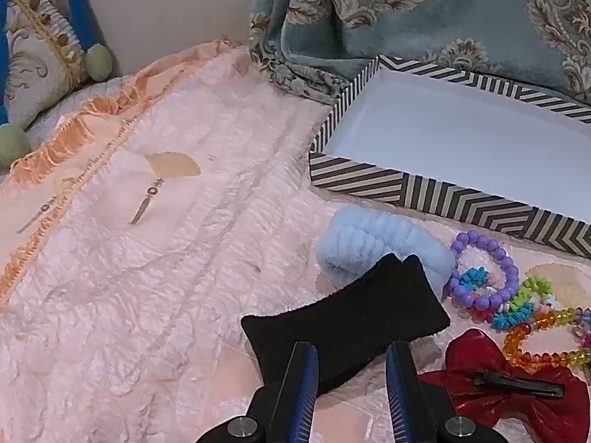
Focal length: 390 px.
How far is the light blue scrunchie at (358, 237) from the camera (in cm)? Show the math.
Physical span ≈ 8.5 cm
Edge pixels: (318, 239), (452, 268)
Span in the image = √((452 − 318)² + (268 − 239)²) = 137 px
Depth = focal length × physical span ÷ span in the image = 390 × 8.5 ÷ 137 = 24.2 cm
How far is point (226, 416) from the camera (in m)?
0.19
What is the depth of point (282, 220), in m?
0.28
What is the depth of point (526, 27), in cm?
39.6
